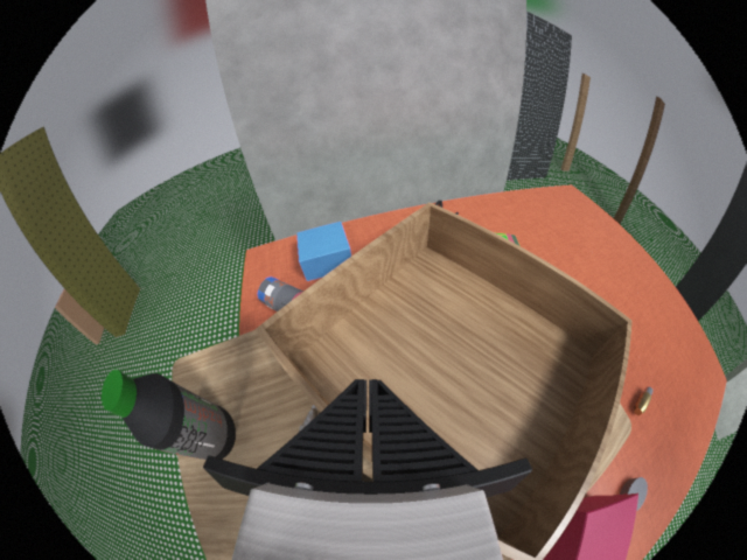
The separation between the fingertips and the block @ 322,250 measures 19.9 cm.
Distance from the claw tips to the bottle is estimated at 14.0 cm.
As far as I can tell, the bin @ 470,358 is 20.9 cm from the camera.
